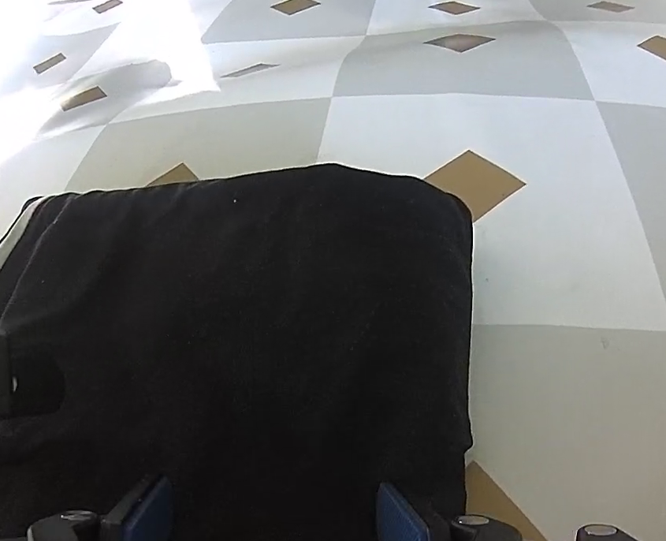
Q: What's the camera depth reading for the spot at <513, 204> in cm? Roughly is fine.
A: 30 centimetres
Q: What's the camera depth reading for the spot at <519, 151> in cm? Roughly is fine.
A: 33 centimetres
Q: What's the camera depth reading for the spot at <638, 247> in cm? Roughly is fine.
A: 27 centimetres
